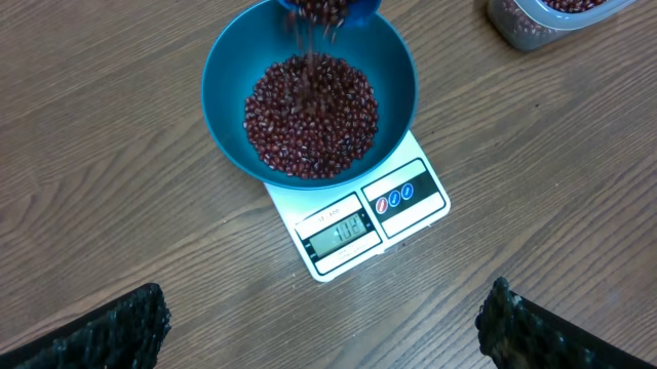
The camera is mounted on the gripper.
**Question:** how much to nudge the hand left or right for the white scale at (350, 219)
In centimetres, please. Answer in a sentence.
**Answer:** Lining my fingers up with the white scale at (350, 219) takes a sideways move of 2.0 cm right.

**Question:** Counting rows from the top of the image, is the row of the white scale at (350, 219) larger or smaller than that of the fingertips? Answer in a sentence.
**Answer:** The row number is smaller for the white scale at (350, 219).

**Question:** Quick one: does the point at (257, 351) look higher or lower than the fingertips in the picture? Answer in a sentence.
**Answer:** In the picture, the point at (257, 351) appears lower than the fingertips.

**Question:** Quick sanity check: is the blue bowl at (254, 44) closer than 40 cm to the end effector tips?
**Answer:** yes

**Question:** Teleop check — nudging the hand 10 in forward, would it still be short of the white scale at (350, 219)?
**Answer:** no

